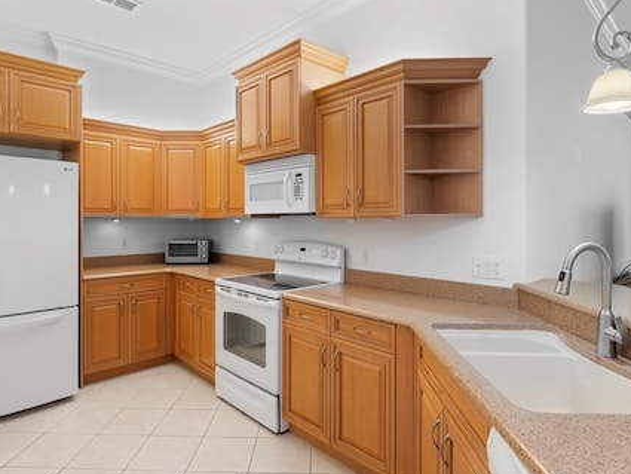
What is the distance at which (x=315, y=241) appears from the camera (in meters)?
3.30

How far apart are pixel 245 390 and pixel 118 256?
6.89 ft

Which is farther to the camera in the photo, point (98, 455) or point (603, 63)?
point (603, 63)

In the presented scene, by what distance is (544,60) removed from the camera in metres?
2.29

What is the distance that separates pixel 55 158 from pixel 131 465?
2633mm

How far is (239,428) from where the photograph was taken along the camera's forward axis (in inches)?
108

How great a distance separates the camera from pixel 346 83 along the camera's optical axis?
2.56 meters

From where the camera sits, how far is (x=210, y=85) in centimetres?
441

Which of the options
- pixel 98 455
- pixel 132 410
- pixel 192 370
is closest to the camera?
pixel 98 455

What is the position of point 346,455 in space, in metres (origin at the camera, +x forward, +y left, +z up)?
(2.28, -0.17, -1.21)

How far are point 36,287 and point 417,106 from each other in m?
2.87

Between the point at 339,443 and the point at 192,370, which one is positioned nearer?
the point at 339,443

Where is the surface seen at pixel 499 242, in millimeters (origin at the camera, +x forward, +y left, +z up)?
(2311, -1033, -31)

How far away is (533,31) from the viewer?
2207mm

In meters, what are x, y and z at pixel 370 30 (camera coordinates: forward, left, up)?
(2.88, -0.39, 1.48)

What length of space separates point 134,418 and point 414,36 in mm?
3226

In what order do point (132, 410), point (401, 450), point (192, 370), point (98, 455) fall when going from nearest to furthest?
1. point (401, 450)
2. point (98, 455)
3. point (132, 410)
4. point (192, 370)

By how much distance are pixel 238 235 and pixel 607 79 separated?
3230mm

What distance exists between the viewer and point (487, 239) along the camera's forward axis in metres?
2.36

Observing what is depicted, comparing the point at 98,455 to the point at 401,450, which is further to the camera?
the point at 98,455

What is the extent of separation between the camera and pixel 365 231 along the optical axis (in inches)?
116

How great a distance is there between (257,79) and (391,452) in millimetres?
2572

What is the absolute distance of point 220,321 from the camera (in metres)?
3.14
